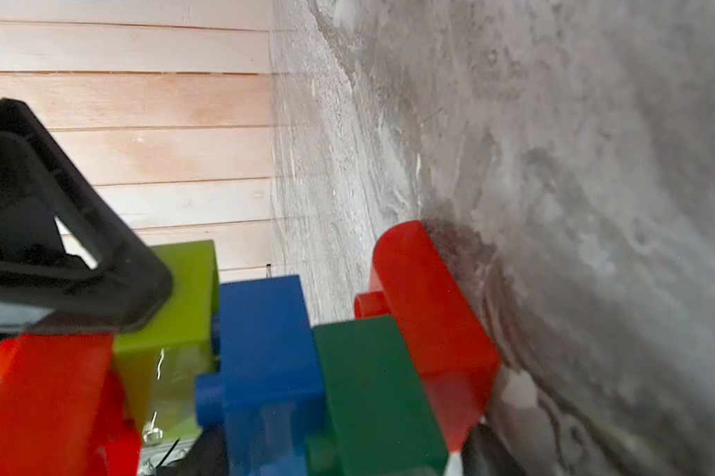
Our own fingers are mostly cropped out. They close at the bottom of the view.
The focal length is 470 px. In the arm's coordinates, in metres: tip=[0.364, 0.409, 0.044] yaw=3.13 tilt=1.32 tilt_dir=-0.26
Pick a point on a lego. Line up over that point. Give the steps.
Lego: pixel (379, 450)
Spot straight below the gripper: (353, 454)
Error right in the picture ≈ 0.012 m
Error up in the picture ≈ 0.011 m
Picture right, in the arm's axes = (cos(yaw), sin(yaw)) = (cos(3.13), sin(3.13)) = (-1.000, 0.012)
Picture up, in the arm's axes = (-sin(yaw), cos(yaw)) = (-0.012, -1.000)
Move = error right · picture right + error up · picture up = 0.012 · (-1.000, 0.012) + 0.011 · (-0.012, -1.000) = (-0.012, -0.011) m
Target = tip + move = (0.364, 0.409) + (-0.012, -0.011) = (0.352, 0.398) m
Distance to move = √((-0.012)² + (-0.011)²) = 0.016 m
Already lined up (within 0.02 m)? 0.016 < 0.02, so yes
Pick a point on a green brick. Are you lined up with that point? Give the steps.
Green brick: pixel (160, 357)
Spot straight below the gripper: (353, 454)
Error right in the picture ≈ -0.014 m
Error up in the picture ≈ 0.018 m
Picture right, in the arm's axes = (cos(yaw), sin(yaw)) = (cos(3.13), sin(3.13)) = (-1.000, 0.012)
Picture up, in the arm's axes = (-sin(yaw), cos(yaw)) = (-0.012, -1.000)
Move = error right · picture right + error up · picture up = -0.014 · (-1.000, 0.012) + 0.018 · (-0.012, -1.000) = (0.014, -0.018) m
Target = tip + move = (0.364, 0.409) + (0.014, -0.018) = (0.378, 0.391) m
Distance to move = √(0.014² + (-0.018)²) = 0.023 m
Lined up (within 0.02 m)? 0.023 ≥ 0.02, so no
